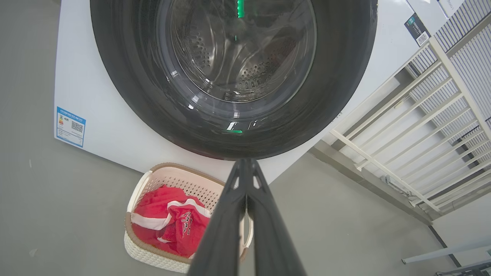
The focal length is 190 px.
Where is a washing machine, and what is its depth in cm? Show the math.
Position in the image: (203, 82)
Edges: (55, 90), (373, 90)
Apparent span = 373 − 55 = 318 px
Physical span ≈ 71.0 cm
Distance = focal length × physical span ÷ apparent span = 190 × 71.0 ÷ 318 = 42.4 cm
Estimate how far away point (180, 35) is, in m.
0.372
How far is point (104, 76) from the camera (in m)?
0.384
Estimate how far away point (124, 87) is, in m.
0.378
